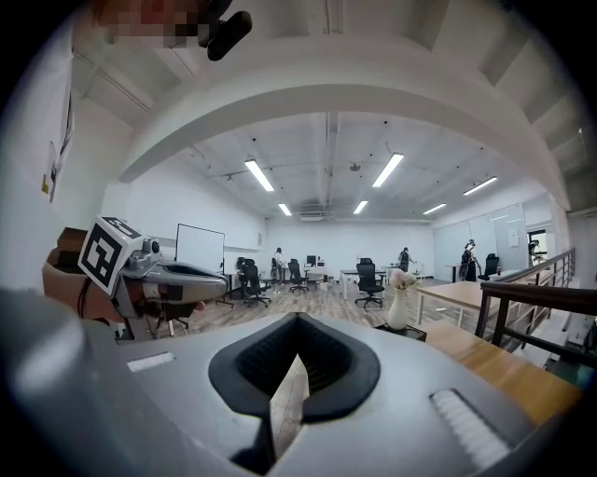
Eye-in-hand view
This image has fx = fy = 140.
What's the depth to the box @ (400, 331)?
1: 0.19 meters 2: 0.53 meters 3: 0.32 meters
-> 2: 0.53 meters
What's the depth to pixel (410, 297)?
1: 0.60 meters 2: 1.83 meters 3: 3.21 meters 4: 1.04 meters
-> 3: 3.21 meters
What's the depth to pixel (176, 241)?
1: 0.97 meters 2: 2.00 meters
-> 2: 2.00 meters
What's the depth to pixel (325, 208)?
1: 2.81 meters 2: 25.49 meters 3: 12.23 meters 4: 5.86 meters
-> 4: 5.86 meters
